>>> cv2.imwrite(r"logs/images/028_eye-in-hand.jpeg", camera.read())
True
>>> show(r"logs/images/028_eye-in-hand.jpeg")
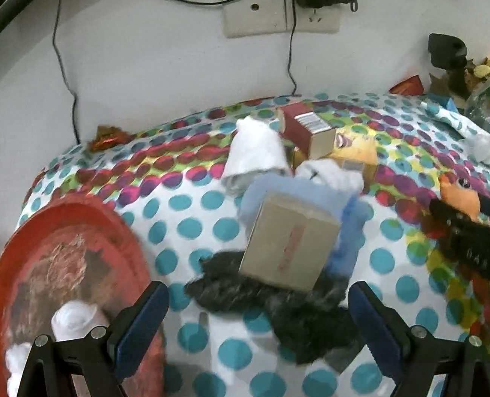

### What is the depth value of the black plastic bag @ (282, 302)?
Looks like 4.8 inches.

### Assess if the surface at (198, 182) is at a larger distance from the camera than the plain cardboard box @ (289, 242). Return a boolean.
True

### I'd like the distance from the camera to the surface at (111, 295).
6.9 inches or so.

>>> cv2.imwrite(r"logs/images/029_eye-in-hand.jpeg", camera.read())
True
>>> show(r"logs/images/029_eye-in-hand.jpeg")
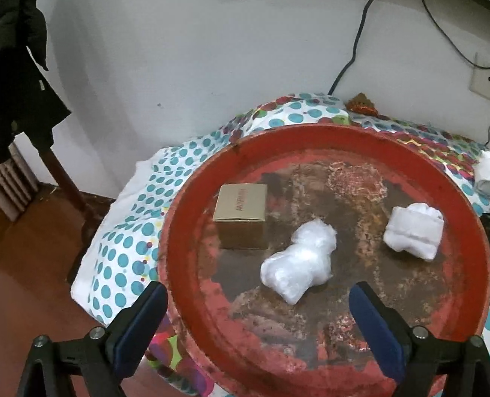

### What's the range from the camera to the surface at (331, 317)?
It's 6.2 inches away.

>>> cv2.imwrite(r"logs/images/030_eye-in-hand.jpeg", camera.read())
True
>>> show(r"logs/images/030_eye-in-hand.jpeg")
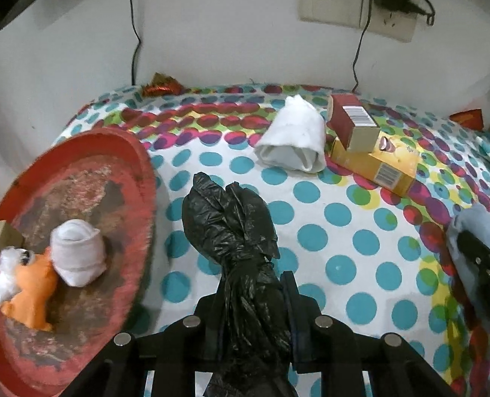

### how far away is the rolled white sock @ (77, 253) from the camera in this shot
It's roughly 5.6 inches from the lens.

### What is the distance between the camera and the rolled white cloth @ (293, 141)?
The depth is 7.3 inches.

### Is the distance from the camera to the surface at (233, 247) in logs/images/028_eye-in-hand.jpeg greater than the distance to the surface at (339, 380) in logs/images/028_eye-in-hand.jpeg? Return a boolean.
True

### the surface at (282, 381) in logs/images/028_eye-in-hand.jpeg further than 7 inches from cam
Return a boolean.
False

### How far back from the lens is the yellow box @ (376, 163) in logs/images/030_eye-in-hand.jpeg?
About 7.4 inches from the camera.

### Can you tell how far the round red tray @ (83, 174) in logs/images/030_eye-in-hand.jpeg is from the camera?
The camera is 10.0 inches from the round red tray @ (83, 174) in logs/images/030_eye-in-hand.jpeg.

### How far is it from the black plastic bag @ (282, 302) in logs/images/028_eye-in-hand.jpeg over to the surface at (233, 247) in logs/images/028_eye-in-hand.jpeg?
Somewhere around 3.1 inches.

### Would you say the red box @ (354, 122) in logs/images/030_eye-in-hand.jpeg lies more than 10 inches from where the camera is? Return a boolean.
False

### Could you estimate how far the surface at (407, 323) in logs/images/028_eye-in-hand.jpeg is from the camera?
Approximately 5.0 inches.

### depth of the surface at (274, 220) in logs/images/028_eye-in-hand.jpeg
4.5 inches or so.

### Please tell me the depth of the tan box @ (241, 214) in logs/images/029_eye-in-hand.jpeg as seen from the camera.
Approximately 7.5 inches.

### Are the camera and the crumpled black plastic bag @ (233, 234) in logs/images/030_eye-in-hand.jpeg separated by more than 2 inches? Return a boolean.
True

